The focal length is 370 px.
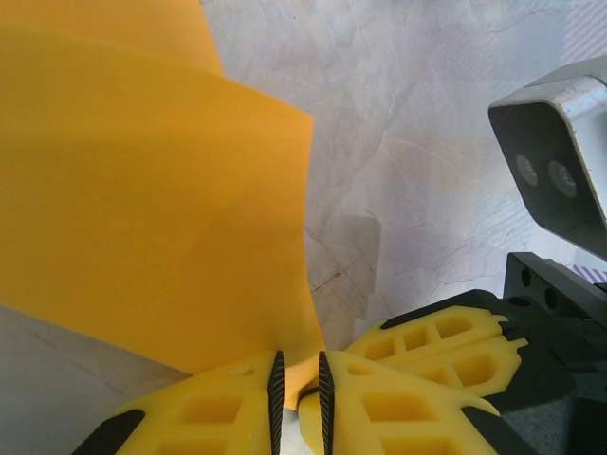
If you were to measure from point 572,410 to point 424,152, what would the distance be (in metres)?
0.092

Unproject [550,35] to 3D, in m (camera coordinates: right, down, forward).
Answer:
(0.150, -0.115, 0.219)

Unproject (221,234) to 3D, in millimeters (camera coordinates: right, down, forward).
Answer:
(-16, 1, 78)

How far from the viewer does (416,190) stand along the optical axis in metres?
0.142

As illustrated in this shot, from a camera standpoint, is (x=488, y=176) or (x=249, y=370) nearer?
(x=249, y=370)

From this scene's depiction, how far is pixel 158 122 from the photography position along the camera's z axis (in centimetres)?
6.4

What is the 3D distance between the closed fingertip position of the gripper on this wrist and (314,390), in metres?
0.024

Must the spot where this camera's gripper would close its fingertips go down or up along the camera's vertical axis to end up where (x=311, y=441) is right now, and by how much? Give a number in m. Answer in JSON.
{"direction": "down", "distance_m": 0.029}

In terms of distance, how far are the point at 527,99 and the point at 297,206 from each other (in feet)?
0.208

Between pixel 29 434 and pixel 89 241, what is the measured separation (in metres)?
0.036

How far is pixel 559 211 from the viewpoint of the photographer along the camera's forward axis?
0.344ft

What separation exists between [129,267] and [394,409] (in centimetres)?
5.6

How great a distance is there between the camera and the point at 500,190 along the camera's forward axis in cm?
21.1

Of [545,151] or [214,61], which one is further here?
[545,151]

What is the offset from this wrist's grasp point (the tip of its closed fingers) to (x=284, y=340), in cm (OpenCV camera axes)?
(-0.5, -0.5, 0.6)

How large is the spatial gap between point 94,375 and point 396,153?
0.106 meters

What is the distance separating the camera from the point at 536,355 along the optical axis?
90 mm

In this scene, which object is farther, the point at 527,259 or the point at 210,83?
the point at 527,259

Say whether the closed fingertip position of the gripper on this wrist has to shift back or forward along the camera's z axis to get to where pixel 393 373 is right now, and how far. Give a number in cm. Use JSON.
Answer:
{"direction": "back", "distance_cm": 1.8}

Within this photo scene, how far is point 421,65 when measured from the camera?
0.413ft

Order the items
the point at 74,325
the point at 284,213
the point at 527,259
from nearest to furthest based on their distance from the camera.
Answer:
the point at 74,325 < the point at 284,213 < the point at 527,259

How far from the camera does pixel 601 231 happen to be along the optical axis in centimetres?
9.0

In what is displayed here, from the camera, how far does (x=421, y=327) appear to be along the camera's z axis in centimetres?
11.9

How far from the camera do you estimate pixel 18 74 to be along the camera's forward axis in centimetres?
5.1

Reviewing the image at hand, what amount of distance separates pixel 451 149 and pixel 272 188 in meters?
0.102

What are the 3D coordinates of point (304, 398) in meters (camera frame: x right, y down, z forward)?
(0.002, 0.051, 0.111)

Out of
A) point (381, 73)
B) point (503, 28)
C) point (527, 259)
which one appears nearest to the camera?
point (381, 73)
